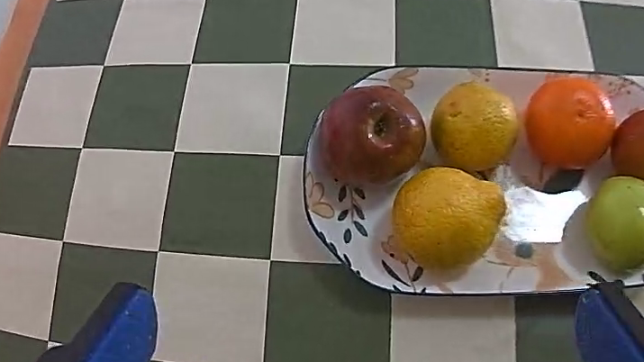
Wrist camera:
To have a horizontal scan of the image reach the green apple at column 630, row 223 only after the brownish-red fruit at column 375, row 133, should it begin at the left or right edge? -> Left
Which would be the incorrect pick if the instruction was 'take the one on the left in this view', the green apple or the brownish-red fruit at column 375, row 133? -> The green apple
